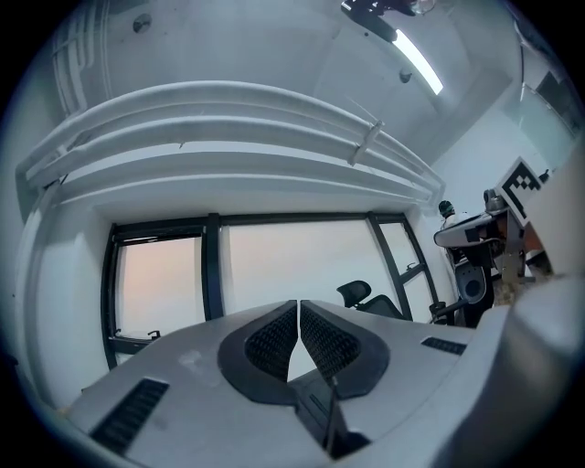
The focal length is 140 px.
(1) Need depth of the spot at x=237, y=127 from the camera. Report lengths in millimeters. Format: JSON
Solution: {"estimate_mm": 607}
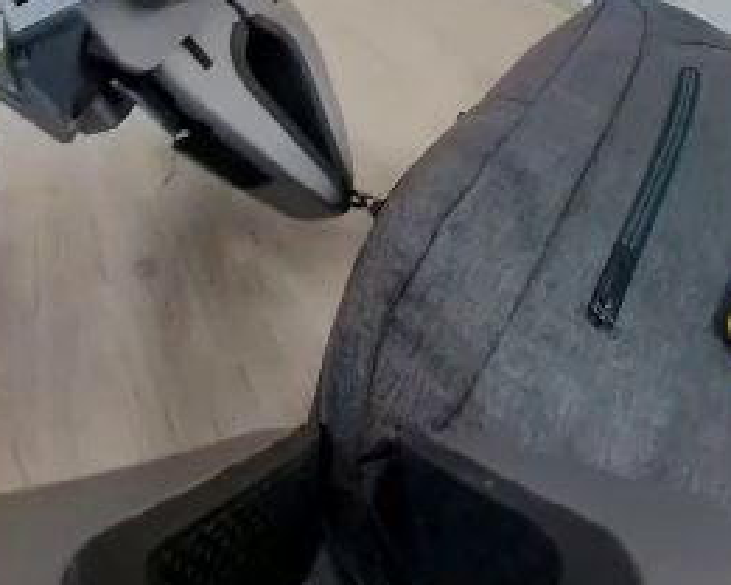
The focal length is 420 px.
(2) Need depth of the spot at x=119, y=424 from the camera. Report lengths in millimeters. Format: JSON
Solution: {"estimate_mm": 151}
